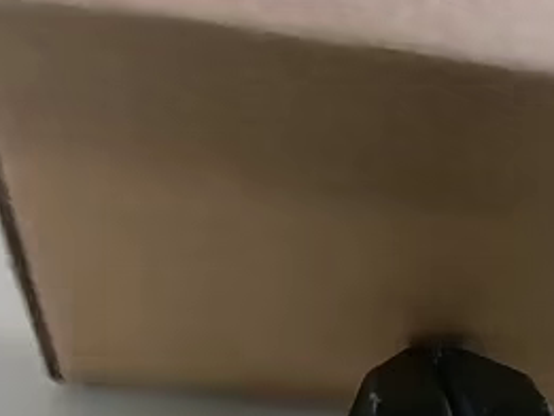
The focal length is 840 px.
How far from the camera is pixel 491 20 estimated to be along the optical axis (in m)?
0.07

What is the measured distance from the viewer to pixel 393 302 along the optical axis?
0.295 feet

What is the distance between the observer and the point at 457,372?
77 mm

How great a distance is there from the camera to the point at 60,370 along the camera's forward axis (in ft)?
0.36

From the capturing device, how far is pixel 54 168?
82 mm

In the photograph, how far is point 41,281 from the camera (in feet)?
0.32

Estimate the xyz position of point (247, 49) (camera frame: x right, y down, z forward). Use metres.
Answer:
(-0.002, -0.012, 0.070)

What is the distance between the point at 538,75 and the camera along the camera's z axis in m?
0.07

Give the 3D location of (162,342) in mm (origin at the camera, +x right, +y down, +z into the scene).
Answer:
(-14, 16, 102)

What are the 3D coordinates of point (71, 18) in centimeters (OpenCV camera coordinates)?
(-1.6, -1.5, 7.0)

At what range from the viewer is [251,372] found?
0.10 metres

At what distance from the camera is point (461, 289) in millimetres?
87
